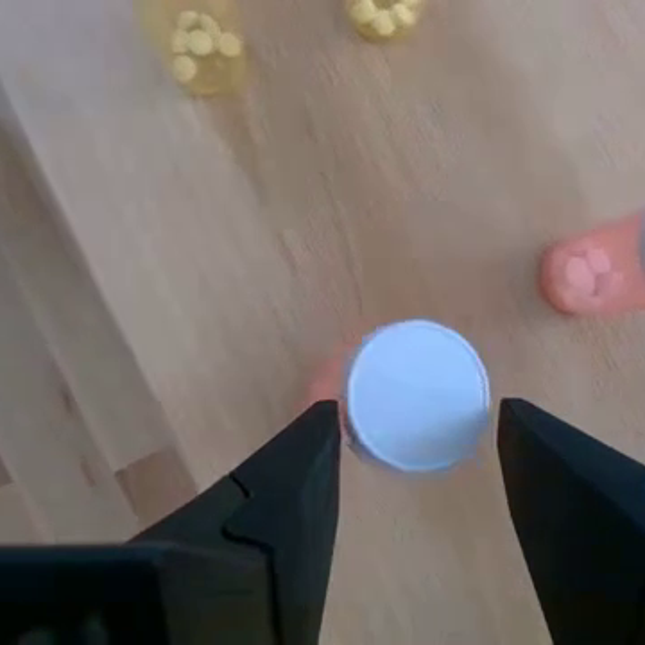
(1) Should the gripper move to the right or to the left in order to line up with the yellow bottle seen at (192, 27)?
Solution: left
(2) If the gripper has to get away from the yellow bottle seen at (192, 27), which way should it move vertically in the image, down or up?
Solution: down
(3) Would the fingertips stop short of the yellow bottle seen at (192, 27) with the gripper advancing 120 millimeters?
Solution: No
